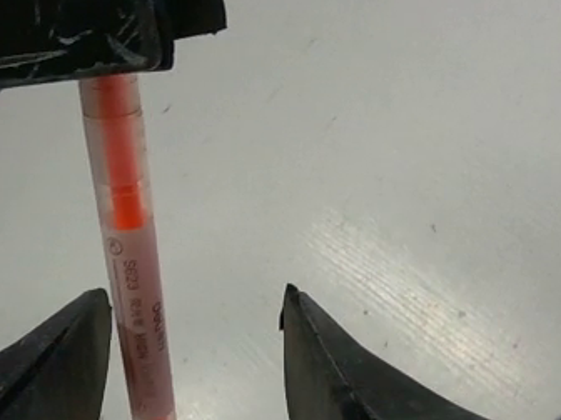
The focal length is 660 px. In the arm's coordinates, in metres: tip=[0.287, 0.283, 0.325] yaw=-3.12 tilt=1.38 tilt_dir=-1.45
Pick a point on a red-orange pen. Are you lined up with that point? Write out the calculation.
Red-orange pen: at (109, 97)
Going straight down, the gripper lands at: (193, 304)
Error right in the image ~ 0.013 m (measured in the arm's xy plane; from this camera angle, the point appears left of the landing spot)
Error up in the image ~ 0.016 m
Image right, in the arm's axes = (cos(yaw), sin(yaw)) = (cos(-3.12), sin(-3.12)) = (-1.000, -0.022)
Image up, in the arm's axes = (-sin(yaw), cos(yaw)) = (0.022, -1.000)
Move = error right * image right + error up * image up = 0.013 * (-1.000, -0.022) + 0.016 * (0.022, -1.000) = (-0.013, -0.016) m
Goal = tip + move = (0.287, 0.283) + (-0.013, -0.016) = (0.274, 0.267) m
Length of the move = sqrt((-0.013)**2 + (-0.016)**2) = 0.021 m
Lined up (within 0.02 m)? 0.021 >= 0.02, so no
